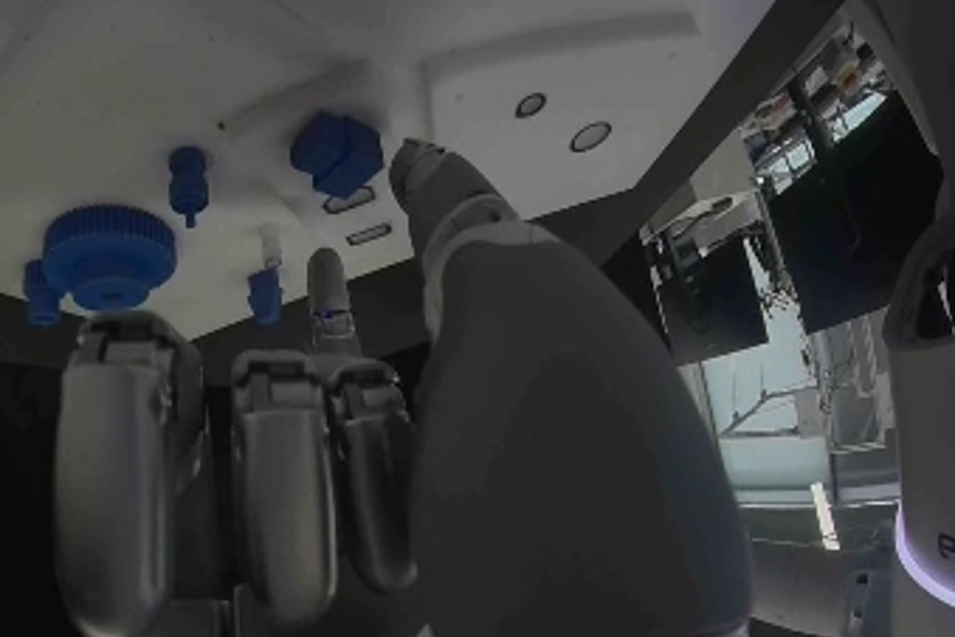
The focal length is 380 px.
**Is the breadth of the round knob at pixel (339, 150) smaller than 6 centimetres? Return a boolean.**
true

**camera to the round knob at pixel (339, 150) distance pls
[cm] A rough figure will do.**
roughly 12 centimetres

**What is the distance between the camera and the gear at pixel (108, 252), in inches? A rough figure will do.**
roughly 5 inches

